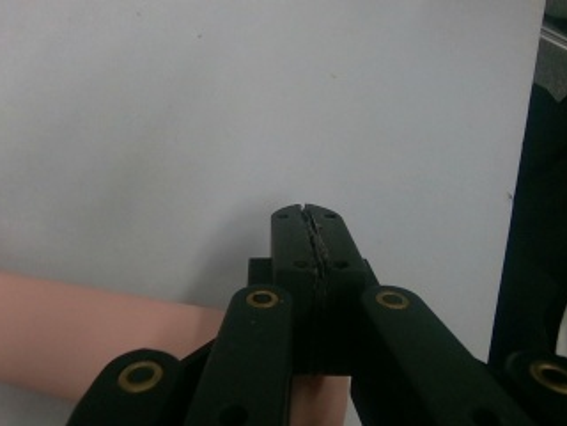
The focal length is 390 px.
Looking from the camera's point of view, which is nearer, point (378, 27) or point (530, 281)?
point (378, 27)

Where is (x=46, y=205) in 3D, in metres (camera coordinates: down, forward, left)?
(-0.002, 0.111, 0.070)

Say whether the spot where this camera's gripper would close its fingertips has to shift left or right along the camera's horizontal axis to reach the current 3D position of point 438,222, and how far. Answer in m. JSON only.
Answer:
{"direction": "right", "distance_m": 0.050}

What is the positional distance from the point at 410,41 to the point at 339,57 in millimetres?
35

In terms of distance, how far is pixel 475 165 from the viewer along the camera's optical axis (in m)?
0.150

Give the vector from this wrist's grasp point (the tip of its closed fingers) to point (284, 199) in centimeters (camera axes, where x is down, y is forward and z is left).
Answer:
(-1.2, 1.5, 0.5)

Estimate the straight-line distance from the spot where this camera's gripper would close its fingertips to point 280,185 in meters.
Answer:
0.024

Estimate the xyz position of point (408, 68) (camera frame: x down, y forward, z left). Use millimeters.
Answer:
(-59, 158, -51)

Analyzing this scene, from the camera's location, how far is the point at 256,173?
12.9 cm

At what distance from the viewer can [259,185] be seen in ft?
0.421

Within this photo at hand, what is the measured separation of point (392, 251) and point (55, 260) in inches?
4.14

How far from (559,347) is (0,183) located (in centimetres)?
25.0

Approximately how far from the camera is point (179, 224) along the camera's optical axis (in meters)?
0.119

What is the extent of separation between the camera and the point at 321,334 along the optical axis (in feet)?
0.243

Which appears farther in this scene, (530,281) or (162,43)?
(530,281)

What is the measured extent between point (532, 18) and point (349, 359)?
193mm

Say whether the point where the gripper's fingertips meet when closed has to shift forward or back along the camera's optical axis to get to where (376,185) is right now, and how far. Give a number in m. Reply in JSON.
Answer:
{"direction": "forward", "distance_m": 0.025}

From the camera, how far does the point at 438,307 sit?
129 mm

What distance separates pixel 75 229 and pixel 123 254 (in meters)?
0.016

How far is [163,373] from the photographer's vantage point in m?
0.049

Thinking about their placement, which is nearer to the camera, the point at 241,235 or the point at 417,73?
the point at 241,235

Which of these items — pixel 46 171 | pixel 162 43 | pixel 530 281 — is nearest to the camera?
pixel 46 171

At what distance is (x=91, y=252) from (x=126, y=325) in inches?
1.77

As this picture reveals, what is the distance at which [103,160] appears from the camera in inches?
4.69

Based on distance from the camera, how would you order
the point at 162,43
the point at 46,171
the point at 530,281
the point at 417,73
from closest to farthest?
the point at 46,171 < the point at 162,43 < the point at 417,73 < the point at 530,281

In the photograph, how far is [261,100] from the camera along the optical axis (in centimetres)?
13.8

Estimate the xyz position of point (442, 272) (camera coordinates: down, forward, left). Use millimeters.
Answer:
(20, 134, -54)
